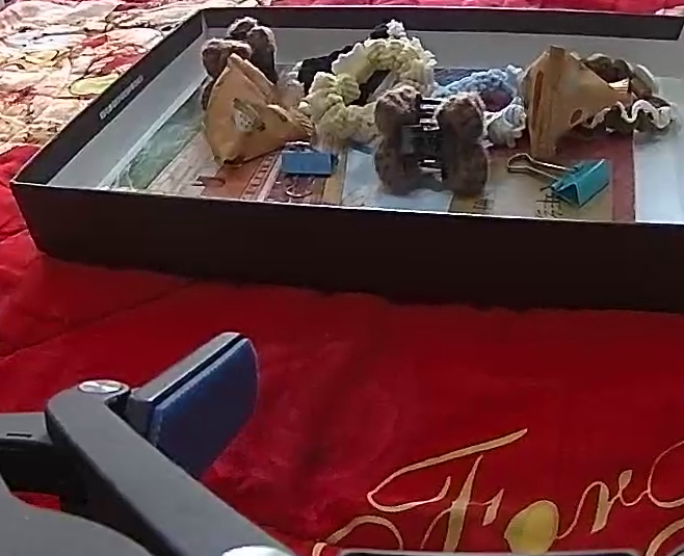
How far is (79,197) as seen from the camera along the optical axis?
33.1 cm

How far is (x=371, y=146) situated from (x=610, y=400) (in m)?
0.20

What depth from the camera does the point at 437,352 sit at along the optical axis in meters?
0.28

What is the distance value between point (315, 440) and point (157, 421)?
15.8cm

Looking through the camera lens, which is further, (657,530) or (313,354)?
(313,354)

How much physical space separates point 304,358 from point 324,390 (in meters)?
0.02

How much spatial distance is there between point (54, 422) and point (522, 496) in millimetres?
173

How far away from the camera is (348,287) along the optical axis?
1.027ft

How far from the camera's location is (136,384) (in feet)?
0.95

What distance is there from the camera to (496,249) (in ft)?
0.92

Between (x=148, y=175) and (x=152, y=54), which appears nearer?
(x=148, y=175)

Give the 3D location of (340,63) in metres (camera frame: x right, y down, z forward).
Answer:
(-0.002, -0.114, 0.405)

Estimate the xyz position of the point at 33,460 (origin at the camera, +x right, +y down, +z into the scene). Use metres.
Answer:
(-0.038, 0.023, 0.087)

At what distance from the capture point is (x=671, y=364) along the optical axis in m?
0.26

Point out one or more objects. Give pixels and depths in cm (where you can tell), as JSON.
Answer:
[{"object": "blue binder clip", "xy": [311, 161], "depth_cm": 37.7}, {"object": "shallow black box", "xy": [387, 263], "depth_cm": 29.9}, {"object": "cream scrunchie", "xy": [373, 80]}, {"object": "teal binder clip", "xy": [581, 181], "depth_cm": 32.8}, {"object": "brown fuzzy hair clip", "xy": [429, 139], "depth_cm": 34.3}]

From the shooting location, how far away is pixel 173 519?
0.07m

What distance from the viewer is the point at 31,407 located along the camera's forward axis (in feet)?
0.94

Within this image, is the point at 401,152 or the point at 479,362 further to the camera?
the point at 401,152
